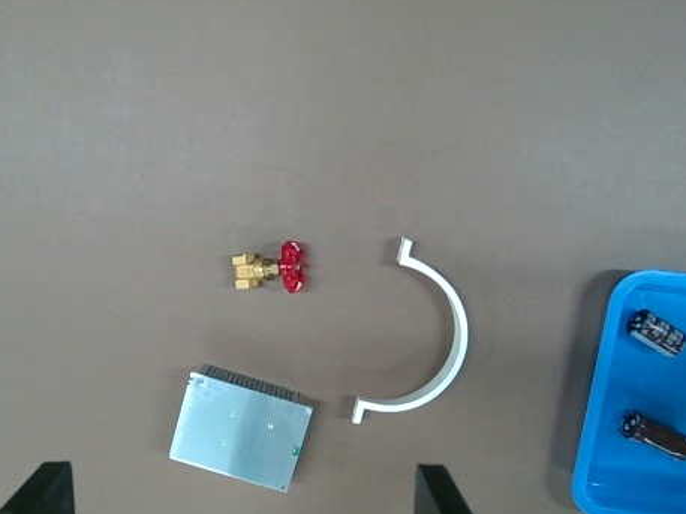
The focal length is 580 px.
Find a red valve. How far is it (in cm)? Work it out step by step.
Location: (294, 255)
Edges: (292, 242), (292, 292)
Size in the image = 292 - 242 = 50 px
Actual size ≈ 5.0 cm
Distance from the camera = focal length × actual size / size in the image = 580 × 5.0 / 50 = 58.0 cm
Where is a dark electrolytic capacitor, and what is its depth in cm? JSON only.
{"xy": [646, 325], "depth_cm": 57.2}
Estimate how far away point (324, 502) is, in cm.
64.2
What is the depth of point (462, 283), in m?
0.60
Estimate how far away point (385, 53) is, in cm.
57.5
